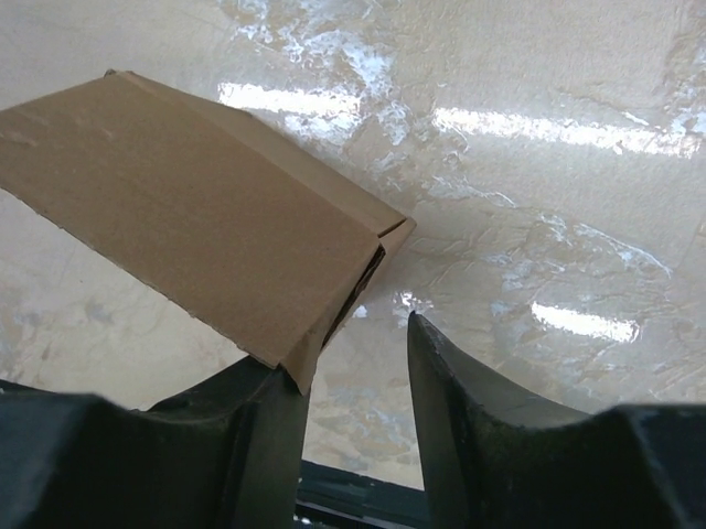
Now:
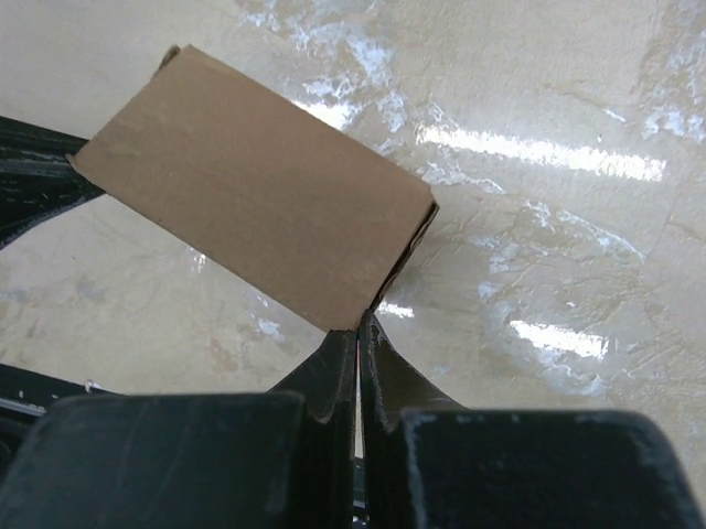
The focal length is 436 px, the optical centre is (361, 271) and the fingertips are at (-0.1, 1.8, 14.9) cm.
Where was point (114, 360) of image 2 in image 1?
[125, 382]
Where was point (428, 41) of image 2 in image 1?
[429, 46]
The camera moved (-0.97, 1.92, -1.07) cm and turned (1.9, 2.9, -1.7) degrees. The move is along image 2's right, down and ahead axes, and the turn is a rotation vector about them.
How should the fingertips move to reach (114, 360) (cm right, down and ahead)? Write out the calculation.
Match in image 1: (125, 382)
Lens distortion: small
Corrected for the turn = (125, 382) rotated by (-1.9, -2.9, 1.7) degrees = (90, 393)
Shift in y = 393 - 360 = 33 px
Pixels from centre = 393 - 271 = 122 px
Depth = (focal length * move down - pixels from centre * move ahead) / shift = (436 * 1.92 - 122 * (-1.07)) / 33 = (837.12 - (-130.54)) / 33 = 967.66 / 33 = 29.3 cm
Right of the camera ≈ -16.9 cm
Down from the camera ≈ 6.1 cm
From the fingertips = (right, down, depth) - fingertips = (-16.9, 6.1, 29.3) - (-0.1, 1.8, 14.9) = (-16.8, 4.3, 14.4) cm
Between the fingers? no
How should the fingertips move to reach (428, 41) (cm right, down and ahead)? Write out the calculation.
Match in image 1: (429, 46)
Lens distortion: small
Corrected for the turn = (429, 46) rotated by (-1.9, -2.9, 1.7) degrees = (412, 67)
Shift in y = 67 - 41 = 26 px
Pixels from centre = 67 - 271 = -204 px
Depth = (focal length * move down - pixels from centre * move ahead) / shift = (436 * 1.92 - (-204) * (-1.07)) / 26 = (837.12 - 218.28) / 26 = 618.84 / 26 = 23.8 cm
Right of the camera ≈ 3.7 cm
Down from the camera ≈ -12.7 cm
From the fingertips = (right, down, depth) - fingertips = (3.7, -12.7, 23.8) - (-0.1, 1.8, 14.9) = (3.8, -14.5, 8.9) cm
Between the fingers? no
